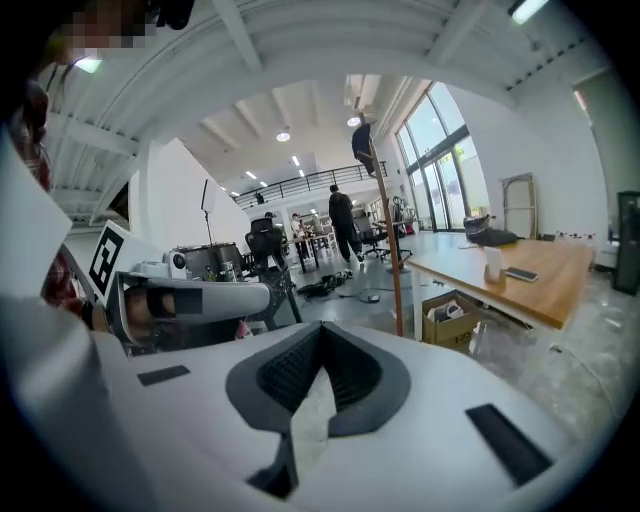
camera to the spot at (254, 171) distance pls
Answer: Roughly 6.23 metres.
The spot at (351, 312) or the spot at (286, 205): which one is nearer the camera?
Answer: That's the spot at (351, 312).
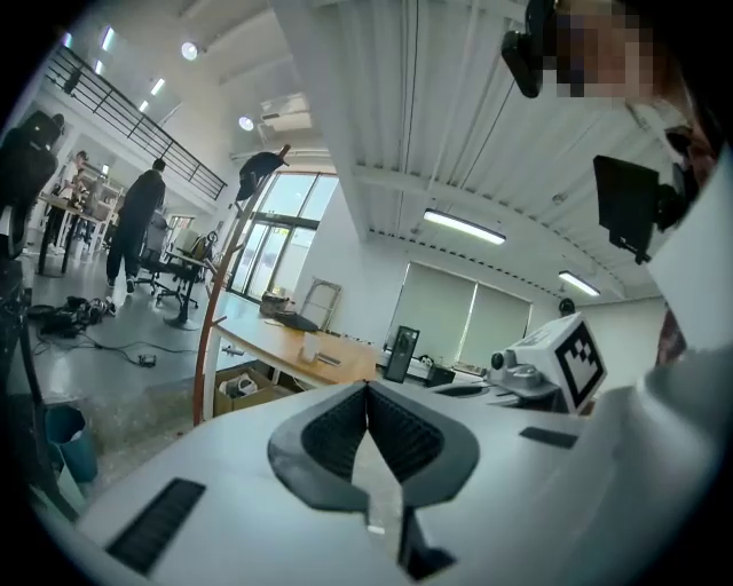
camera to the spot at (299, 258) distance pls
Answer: Roughly 4.59 metres.
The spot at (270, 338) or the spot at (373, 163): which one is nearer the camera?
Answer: That's the spot at (270, 338).
